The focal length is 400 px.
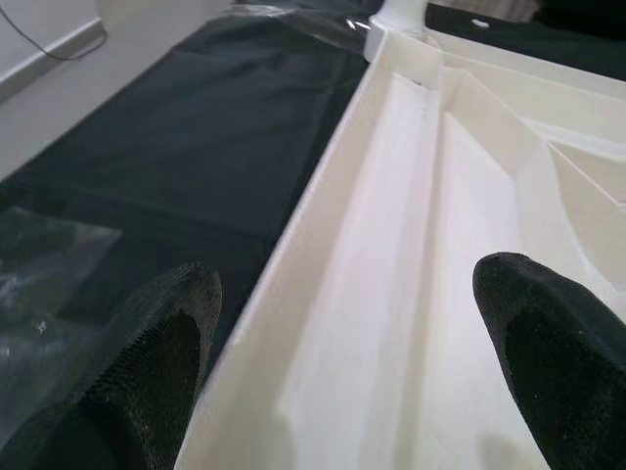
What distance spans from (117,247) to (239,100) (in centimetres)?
15.1

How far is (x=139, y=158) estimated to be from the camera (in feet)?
0.77

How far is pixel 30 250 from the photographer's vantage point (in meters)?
0.18

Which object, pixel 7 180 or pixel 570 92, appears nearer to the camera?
pixel 7 180

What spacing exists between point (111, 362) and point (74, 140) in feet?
0.73

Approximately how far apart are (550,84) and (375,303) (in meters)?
0.25

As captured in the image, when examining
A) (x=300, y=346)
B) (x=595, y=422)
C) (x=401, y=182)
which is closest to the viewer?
(x=595, y=422)

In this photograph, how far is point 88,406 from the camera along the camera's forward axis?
56 mm

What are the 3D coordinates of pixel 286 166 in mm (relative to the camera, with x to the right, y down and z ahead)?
(-17, -40, 249)

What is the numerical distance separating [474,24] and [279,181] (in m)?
0.47

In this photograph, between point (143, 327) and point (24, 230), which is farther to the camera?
point (24, 230)

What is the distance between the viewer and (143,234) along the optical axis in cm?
19.7

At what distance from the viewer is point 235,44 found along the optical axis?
0.36 m

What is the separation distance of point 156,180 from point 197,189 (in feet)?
0.08

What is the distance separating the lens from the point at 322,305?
0.18 meters

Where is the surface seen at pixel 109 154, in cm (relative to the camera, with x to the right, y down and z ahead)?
(-12.1, -4.5, 23.3)

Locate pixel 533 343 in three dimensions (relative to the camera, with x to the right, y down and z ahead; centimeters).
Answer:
(4.2, 2.1, 7.5)

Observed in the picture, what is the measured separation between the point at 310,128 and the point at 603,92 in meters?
0.23

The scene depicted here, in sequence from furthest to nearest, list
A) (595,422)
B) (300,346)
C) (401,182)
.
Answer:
1. (401,182)
2. (300,346)
3. (595,422)

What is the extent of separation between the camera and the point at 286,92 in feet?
1.02

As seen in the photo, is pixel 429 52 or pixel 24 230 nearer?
pixel 24 230

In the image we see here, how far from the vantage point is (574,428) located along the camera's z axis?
0.07m

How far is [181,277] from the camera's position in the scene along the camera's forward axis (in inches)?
3.35
